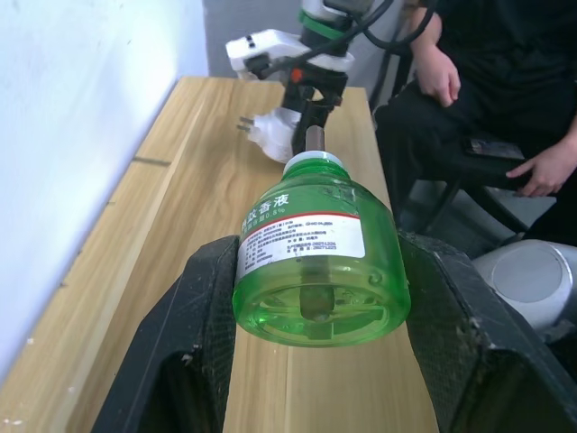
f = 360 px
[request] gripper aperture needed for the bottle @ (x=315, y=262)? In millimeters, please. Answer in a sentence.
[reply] A gripper closing on the bottle @ (x=315, y=262) needs an opening of about 37mm.
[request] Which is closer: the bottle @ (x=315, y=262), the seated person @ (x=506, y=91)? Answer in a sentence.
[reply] Between the bottle @ (x=315, y=262) and the seated person @ (x=506, y=91), the lens is nearest to the bottle.
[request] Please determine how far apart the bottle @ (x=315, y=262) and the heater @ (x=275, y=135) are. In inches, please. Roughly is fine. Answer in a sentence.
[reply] As the crow flies, the bottle @ (x=315, y=262) to the heater @ (x=275, y=135) is 12in.
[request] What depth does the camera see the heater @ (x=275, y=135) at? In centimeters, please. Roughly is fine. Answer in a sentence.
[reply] The heater @ (x=275, y=135) appears at a camera distance of 37cm.
